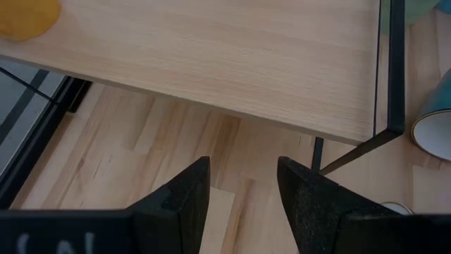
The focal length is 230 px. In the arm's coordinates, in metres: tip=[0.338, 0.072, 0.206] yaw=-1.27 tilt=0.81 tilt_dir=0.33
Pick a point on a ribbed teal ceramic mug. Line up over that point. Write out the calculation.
Ribbed teal ceramic mug: pixel (431, 128)
Going straight down, the gripper lands at: (241, 216)
Error right in the image: about 0.259 m
Error up in the image: about 0.104 m
Image right, in the arm's axes = (cos(yaw), sin(yaw)) = (cos(-1.27), sin(-1.27)) = (0.296, -0.955)
Image up, in the arm's axes = (-sin(yaw), cos(yaw)) = (0.955, 0.296)
Move = error right * image right + error up * image up = 0.259 * (0.296, -0.955) + 0.104 * (0.955, 0.296) = (0.176, -0.217) m
New position = tip + move = (0.338, 0.072) + (0.176, -0.217) = (0.514, -0.145) m
Distance to move = sqrt(0.176^2 + (-0.217)^2) = 0.279 m
Lined up before moving (within 0.02 m)? 0.279 >= 0.02, so no
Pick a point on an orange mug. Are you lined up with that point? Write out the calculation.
Orange mug: pixel (29, 16)
Going straight down, the gripper lands at: (241, 216)
Error right in the image: about -0.203 m
Error up in the image: about 0.163 m
Image right, in the arm's axes = (cos(yaw), sin(yaw)) = (cos(-1.27), sin(-1.27)) = (0.296, -0.955)
Image up, in the arm's axes = (-sin(yaw), cos(yaw)) = (0.955, 0.296)
Move = error right * image right + error up * image up = -0.203 * (0.296, -0.955) + 0.163 * (0.955, 0.296) = (0.096, 0.242) m
New position = tip + move = (0.338, 0.072) + (0.096, 0.242) = (0.434, 0.314) m
Distance to move = sqrt(0.096^2 + 0.242^2) = 0.260 m
Lined up (within 0.02 m)? 0.260 >= 0.02, so no
